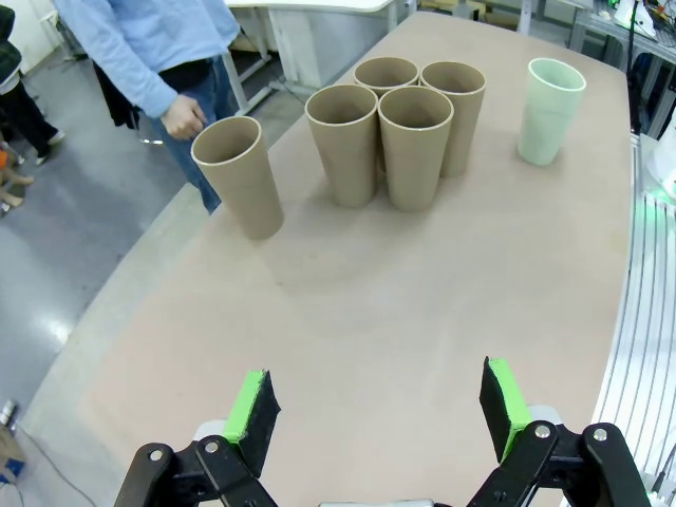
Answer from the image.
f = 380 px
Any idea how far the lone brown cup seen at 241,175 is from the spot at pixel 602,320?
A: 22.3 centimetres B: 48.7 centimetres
B

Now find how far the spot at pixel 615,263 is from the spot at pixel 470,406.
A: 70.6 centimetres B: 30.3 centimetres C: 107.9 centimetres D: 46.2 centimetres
B

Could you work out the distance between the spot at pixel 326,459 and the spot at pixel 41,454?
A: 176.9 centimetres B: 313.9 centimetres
A

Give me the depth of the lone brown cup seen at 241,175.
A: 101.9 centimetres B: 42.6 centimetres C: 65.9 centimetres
B

